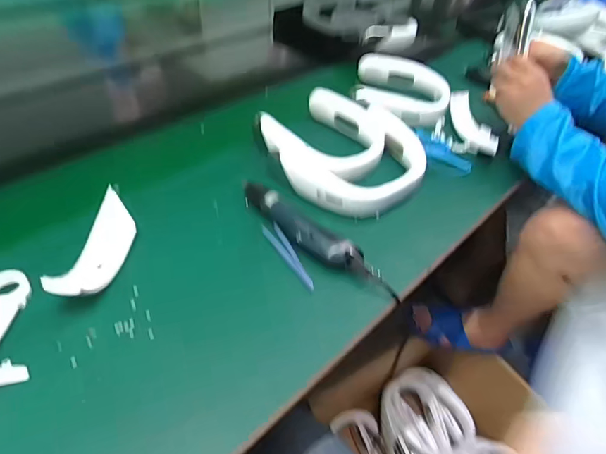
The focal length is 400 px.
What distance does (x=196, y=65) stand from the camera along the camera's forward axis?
83.17 inches

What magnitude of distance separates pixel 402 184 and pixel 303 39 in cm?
74.2

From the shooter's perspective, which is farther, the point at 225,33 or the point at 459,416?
the point at 225,33

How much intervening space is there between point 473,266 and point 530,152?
2.383 feet

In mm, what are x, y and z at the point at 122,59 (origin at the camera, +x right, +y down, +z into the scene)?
(-1128, -1045, 2493)

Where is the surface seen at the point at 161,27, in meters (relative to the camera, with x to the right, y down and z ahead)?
(-0.826, -1.162, 2.324)

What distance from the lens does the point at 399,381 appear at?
3.851ft

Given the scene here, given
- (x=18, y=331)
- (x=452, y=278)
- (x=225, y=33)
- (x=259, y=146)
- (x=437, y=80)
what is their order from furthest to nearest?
(x=225, y=33), (x=452, y=278), (x=437, y=80), (x=259, y=146), (x=18, y=331)

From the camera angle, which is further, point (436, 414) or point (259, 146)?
point (436, 414)

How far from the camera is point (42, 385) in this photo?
409 mm

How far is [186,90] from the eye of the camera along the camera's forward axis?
227.2 cm

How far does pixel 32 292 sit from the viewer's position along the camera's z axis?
0.469m

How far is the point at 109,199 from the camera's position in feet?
1.810

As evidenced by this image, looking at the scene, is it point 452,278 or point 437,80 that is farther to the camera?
point 452,278

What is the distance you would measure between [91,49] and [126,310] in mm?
2499

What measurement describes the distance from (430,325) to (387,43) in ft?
2.406

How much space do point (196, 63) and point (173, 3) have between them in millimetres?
419

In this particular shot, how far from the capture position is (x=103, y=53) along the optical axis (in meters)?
2.431

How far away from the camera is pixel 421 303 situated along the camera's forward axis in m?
1.047

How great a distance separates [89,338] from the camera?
439 millimetres

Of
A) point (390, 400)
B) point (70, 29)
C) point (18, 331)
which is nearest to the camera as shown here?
point (18, 331)

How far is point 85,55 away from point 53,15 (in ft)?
0.791

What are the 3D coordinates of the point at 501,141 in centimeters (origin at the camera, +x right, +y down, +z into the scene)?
(38.3, -16.5, 77.2)
